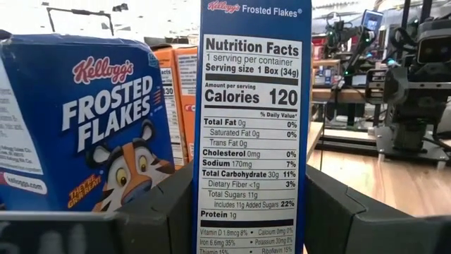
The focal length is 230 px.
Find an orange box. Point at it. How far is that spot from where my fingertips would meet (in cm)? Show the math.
Where the fingertips would meet: at (248, 168), depth ≈ 11.0 cm
Orange box: at (185, 52), depth ≈ 19.2 cm
Ahead = object depth - fingertip depth = 19.2 - 11.0 = 8.2 cm
Right of the fingertips ≈ -4.5 cm
Down from the fingertips ≈ -8.3 cm
Distance = √(ahead² + right² + down²) = √(8.2² + (-4.5)² + (-8.3)²) = 12.5 cm
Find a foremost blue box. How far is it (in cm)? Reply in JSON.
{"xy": [87, 152], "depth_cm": 9.1}
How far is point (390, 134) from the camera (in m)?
0.611
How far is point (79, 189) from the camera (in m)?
0.089
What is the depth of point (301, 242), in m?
0.082
